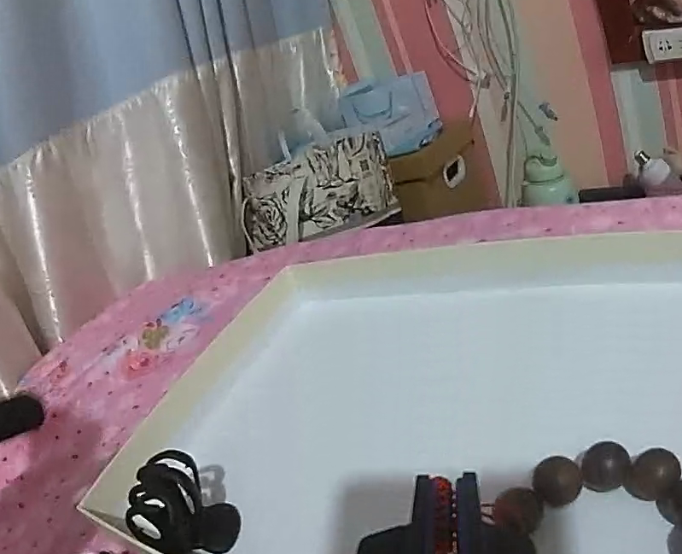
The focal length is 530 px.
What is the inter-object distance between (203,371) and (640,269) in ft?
0.913

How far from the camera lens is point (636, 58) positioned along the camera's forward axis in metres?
0.833

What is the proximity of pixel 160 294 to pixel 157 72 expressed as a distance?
1.020 feet

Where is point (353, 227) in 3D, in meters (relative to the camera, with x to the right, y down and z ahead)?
(0.019, -0.076, 0.813)

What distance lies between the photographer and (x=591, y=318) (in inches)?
10.39

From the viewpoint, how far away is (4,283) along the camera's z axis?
563mm

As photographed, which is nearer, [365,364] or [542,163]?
[365,364]

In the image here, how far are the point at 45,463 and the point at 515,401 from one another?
37.1 centimetres

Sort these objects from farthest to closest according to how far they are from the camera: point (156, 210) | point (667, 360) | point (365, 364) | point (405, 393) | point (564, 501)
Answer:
point (156, 210)
point (365, 364)
point (405, 393)
point (667, 360)
point (564, 501)

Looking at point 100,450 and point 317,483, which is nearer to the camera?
point 317,483

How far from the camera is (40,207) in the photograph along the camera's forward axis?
59.3 cm

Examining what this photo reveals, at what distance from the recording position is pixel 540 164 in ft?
3.289

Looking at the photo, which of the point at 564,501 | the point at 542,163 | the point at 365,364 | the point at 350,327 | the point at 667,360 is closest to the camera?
the point at 564,501

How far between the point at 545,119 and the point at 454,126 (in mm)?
186

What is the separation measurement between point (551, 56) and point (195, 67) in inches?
25.98

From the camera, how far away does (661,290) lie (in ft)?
0.847

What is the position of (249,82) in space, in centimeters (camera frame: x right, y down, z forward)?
(-17.2, -34.7, 89.0)

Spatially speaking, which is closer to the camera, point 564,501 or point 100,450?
point 564,501

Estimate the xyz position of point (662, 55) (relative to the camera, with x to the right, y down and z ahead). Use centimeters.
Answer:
(55.7, -43.2, 77.6)

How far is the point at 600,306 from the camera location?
269 mm

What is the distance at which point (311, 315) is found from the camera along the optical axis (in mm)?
399

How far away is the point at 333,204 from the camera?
80.9cm

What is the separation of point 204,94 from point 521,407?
0.663m
